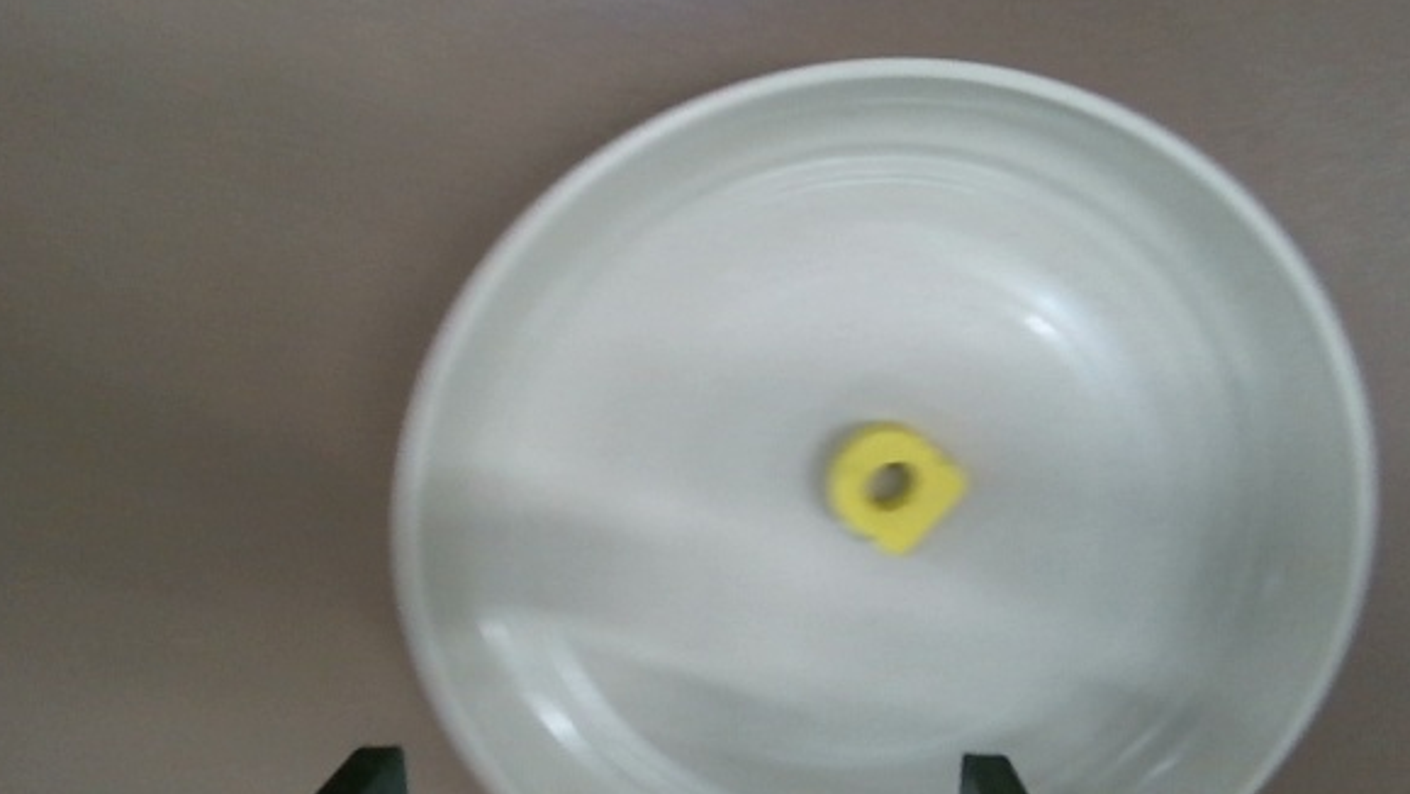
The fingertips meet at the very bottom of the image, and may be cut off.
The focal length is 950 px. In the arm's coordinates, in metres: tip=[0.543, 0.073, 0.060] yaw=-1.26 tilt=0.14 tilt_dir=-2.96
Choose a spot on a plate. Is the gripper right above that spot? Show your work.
Plate: at (724, 695)
Going straight down, the gripper lands at: (708, 628)
Offset right in the image ~ 0.003 m
Offset up in the image ~ -0.018 m
Image right, in the arm's axes = (cos(yaw), sin(yaw)) = (cos(-1.26), sin(-1.26)) = (0.306, -0.952)
Image up, in the arm's axes = (-sin(yaw), cos(yaw)) = (0.952, 0.306)
Move = offset right * image right + offset up * image up = 0.003 * (0.306, -0.952) + (-0.018) * (0.952, 0.306) = (-0.016, -0.008) m
Target = tip + move = (0.543, 0.073) + (-0.016, -0.008) = (0.527, 0.065) m
Distance to move = sqrt((-0.016)**2 + (-0.008)**2) = 0.018 m
Lined up (within 0.02 m)? 0.018 < 0.02, so yes
